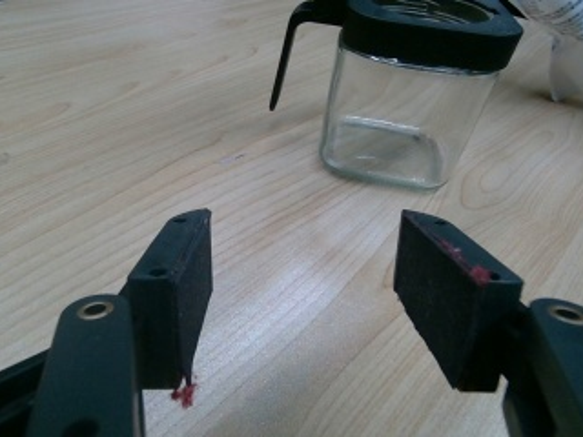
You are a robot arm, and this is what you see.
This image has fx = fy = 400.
(1) does the camera sit more than 12 inches from the spot at x=376, y=332
Solution: No.
(2) Say how far the spot at x=545, y=162 is from the spot at x=354, y=173. In inches, please. A rough figure will do.
Solution: About 5 inches apart.
(3) Where along the depth axis is the jar seen at x=399, y=117, counting from the camera? In inches, please. A rough figure will do.
Solution: 7 inches or so.
(4) How far away does the spot at x=161, y=204 sit from the point where this was shot? In inches, please. A rough figure will do.
Solution: Around 7 inches.
(5) I need the actual distance from the jar seen at x=399, y=117 to the spot at x=328, y=40, not the on-screen one. In inches, please. A rough figure will do.
Solution: Approximately 9 inches.
(6) Along the viewing direction, how far away is the spot at x=545, y=162? In inches, please. A rough figure will do.
Solution: That's 10 inches.
